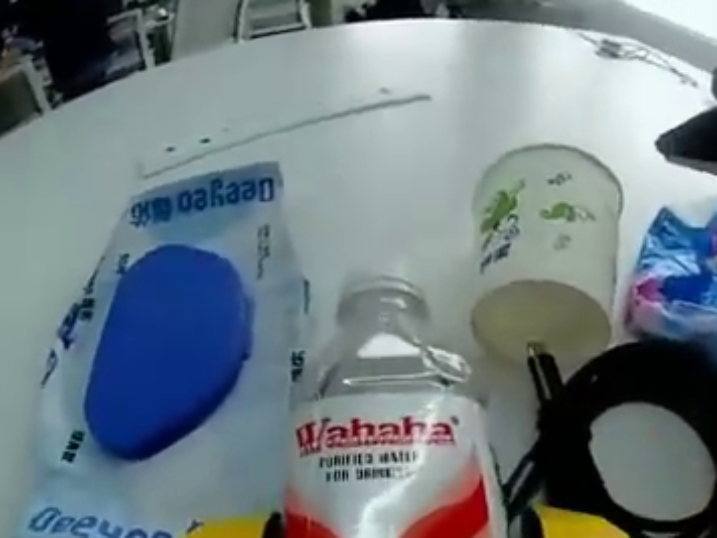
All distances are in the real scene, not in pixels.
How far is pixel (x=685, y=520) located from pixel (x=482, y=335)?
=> 10.6cm
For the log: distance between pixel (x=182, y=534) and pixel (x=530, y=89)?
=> 54.8cm
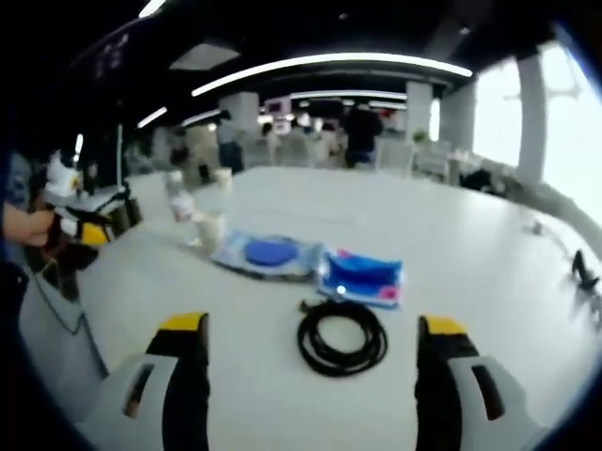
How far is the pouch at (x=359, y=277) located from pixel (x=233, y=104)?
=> 596.5cm
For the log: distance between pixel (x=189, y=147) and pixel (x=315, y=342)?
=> 549.3cm
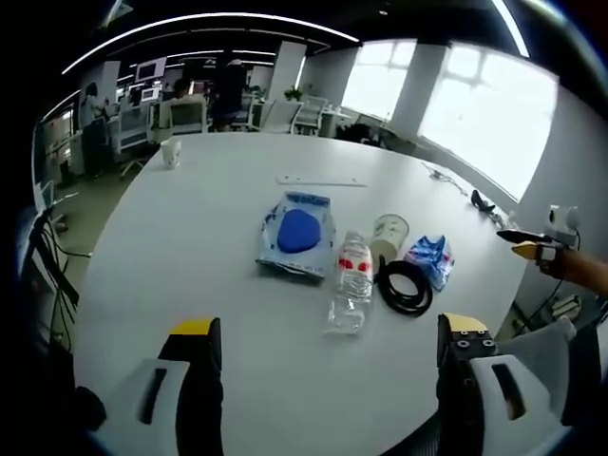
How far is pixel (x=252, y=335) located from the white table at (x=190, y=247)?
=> 18.2cm
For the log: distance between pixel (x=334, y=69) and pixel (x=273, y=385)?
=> 571.1cm
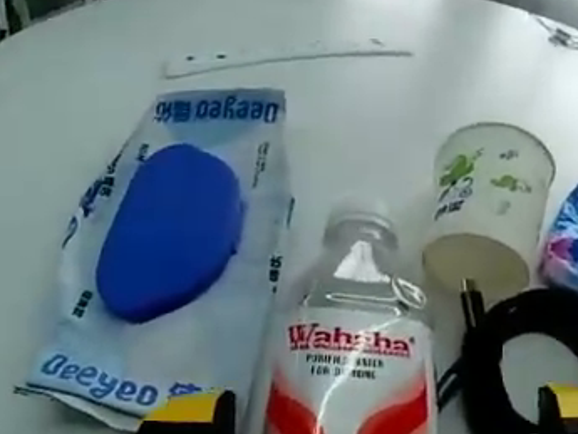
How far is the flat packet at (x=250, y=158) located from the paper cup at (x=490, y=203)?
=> 13.7cm
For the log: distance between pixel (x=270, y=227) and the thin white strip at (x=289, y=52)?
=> 26.1cm
